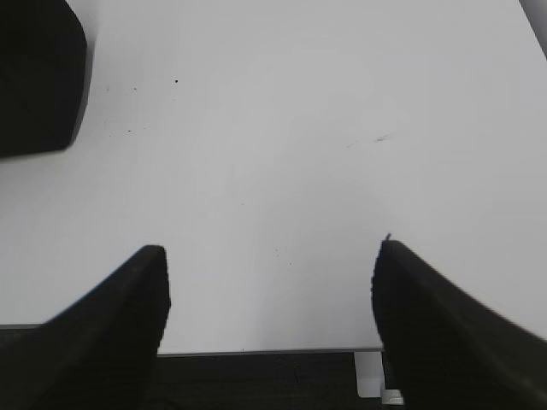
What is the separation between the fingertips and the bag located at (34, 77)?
35.2 centimetres

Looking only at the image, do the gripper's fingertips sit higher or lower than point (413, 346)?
higher

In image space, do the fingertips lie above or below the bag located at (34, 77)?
below

